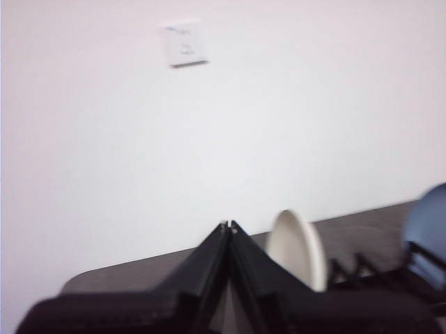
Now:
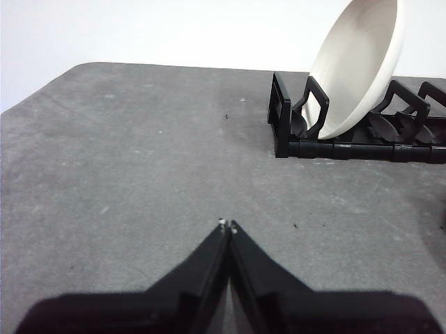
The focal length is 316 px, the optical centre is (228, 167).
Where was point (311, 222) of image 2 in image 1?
out of view
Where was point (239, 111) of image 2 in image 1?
hidden
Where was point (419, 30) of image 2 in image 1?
[341, 178]
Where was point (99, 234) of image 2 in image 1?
out of view
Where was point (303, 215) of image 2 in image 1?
out of view
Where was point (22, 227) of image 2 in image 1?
out of view
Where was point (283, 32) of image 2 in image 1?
[236, 207]
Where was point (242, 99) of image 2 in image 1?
hidden
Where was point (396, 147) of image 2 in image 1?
hidden
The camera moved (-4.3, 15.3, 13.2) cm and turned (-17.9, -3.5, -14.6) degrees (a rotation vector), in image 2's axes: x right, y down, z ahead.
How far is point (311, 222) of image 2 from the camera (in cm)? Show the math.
Same point in image 1: out of view, so can't triangulate
Depth ≈ 31.3 cm
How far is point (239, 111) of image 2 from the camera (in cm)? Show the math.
Same point in image 1: hidden, so can't triangulate
Depth ≈ 53.4 cm
